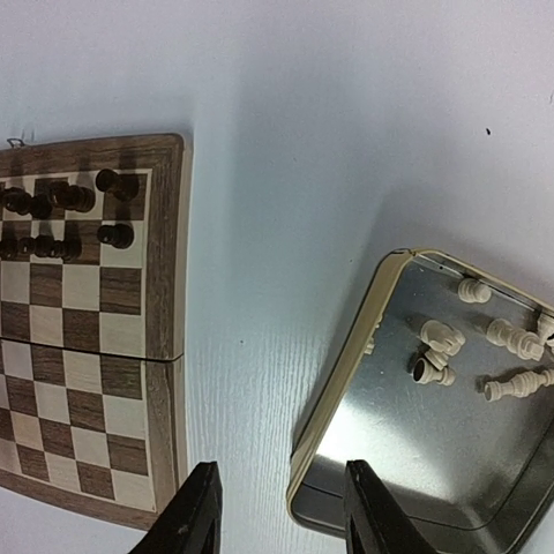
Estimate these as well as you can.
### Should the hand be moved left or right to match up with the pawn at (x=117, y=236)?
Hmm, left.

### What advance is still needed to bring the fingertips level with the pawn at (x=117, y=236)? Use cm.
Close to 14.9 cm.

